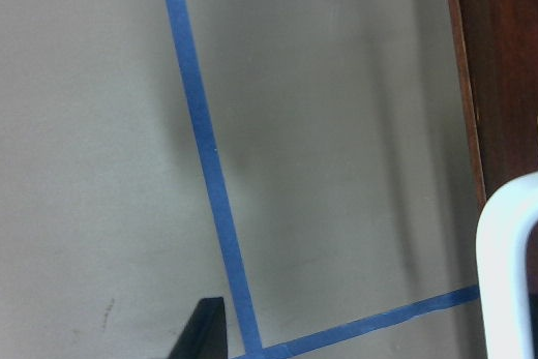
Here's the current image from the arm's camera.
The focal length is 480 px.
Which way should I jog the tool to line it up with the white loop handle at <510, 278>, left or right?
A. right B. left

A. right

